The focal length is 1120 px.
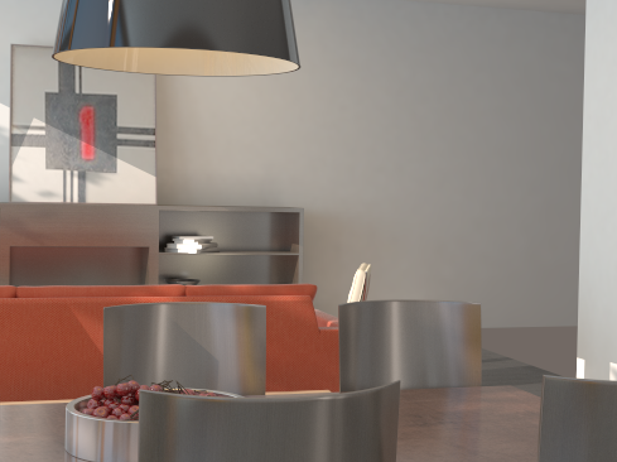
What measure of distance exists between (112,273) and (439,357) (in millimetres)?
6127

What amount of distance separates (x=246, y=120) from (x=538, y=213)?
3075 millimetres

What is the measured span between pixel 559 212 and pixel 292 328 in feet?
20.5

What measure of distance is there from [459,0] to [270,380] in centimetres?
601

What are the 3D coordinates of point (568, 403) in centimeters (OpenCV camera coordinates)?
(50, 33, 211)

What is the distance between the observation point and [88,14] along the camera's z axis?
94.9 inches

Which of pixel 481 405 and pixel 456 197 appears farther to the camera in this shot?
pixel 456 197

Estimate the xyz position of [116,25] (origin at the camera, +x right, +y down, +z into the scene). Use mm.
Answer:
(-399, -429, 2370)

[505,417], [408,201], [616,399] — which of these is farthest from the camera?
[408,201]

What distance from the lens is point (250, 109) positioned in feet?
33.7

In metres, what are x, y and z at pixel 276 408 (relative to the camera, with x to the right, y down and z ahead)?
(-0.05, 0.29, 1.87)

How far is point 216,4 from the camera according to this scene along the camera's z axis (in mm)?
2381

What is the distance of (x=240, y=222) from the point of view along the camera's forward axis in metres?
10.1

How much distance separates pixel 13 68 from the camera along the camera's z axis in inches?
377

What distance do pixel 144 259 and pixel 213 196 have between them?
110 cm

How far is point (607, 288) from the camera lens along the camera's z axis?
698 centimetres

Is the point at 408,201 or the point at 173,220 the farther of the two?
the point at 408,201

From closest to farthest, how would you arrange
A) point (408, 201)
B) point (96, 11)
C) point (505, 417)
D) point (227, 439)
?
1. point (227, 439)
2. point (96, 11)
3. point (505, 417)
4. point (408, 201)

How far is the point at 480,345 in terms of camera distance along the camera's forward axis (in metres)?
3.53

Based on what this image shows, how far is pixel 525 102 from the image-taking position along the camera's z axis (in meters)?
11.0

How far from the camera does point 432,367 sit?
11.8 feet

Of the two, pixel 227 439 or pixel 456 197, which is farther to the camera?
pixel 456 197

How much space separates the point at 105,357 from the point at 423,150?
7.75m
